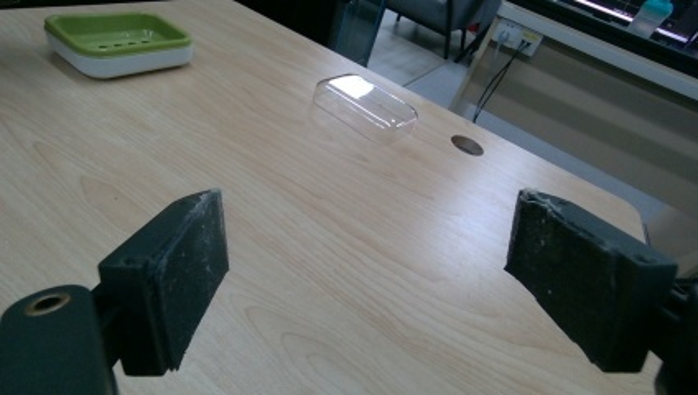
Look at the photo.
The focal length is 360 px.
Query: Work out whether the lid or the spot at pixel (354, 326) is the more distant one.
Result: lid
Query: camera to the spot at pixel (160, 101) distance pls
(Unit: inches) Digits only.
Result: 15.3
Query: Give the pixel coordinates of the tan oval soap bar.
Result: Not found
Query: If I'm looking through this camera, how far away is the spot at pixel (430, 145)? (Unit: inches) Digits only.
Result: 18.5
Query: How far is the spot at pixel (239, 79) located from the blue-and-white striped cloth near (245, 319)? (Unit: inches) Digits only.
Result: Not visible
